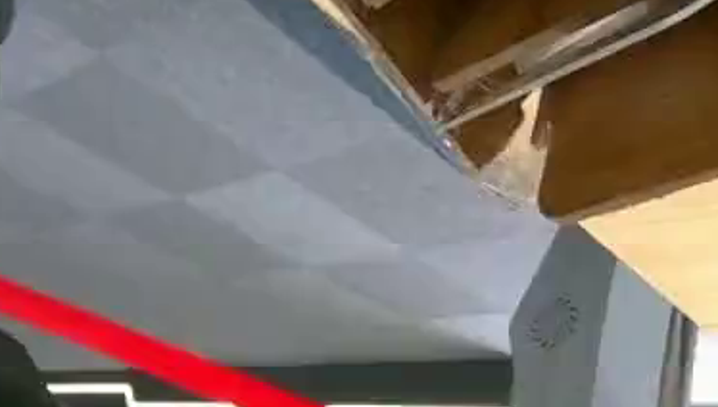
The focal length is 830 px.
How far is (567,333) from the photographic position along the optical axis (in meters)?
1.317

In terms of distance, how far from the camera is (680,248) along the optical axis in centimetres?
48.4

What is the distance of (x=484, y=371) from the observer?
139.51 inches

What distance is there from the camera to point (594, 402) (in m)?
1.212

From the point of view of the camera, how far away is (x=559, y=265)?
55.17 inches

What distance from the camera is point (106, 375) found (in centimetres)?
598.2

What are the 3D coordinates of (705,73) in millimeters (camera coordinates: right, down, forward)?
(71, -27, 164)

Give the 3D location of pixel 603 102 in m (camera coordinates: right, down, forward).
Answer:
(0.057, -0.024, 0.191)

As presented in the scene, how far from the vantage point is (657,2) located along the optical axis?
14.5 centimetres

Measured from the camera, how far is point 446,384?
368.6 centimetres

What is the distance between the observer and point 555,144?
201 mm
